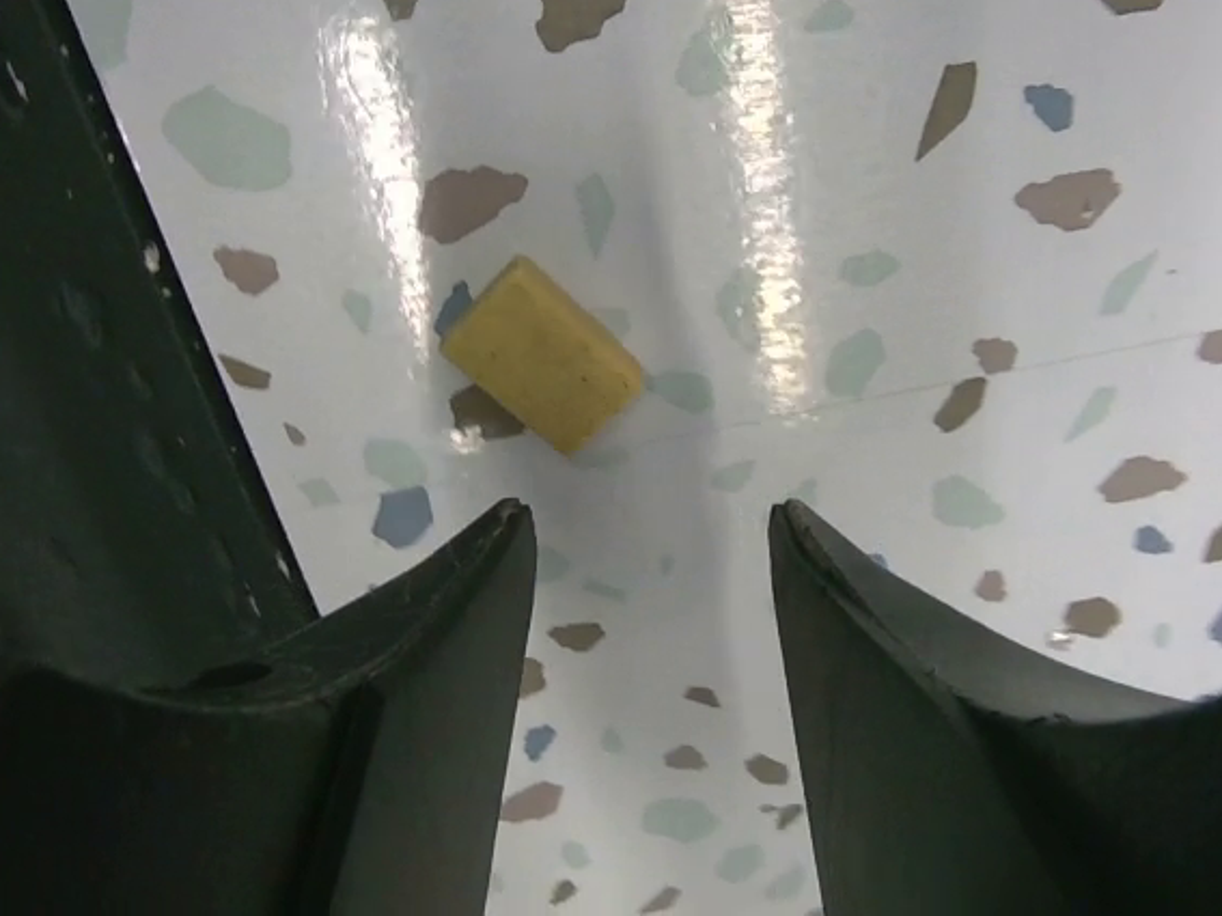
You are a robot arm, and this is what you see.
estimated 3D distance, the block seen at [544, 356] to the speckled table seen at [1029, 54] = 10.4 centimeters.
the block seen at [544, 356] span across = 2.2 centimeters.
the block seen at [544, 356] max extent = 3.2 centimeters.
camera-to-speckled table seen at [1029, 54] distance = 15.3 centimeters.
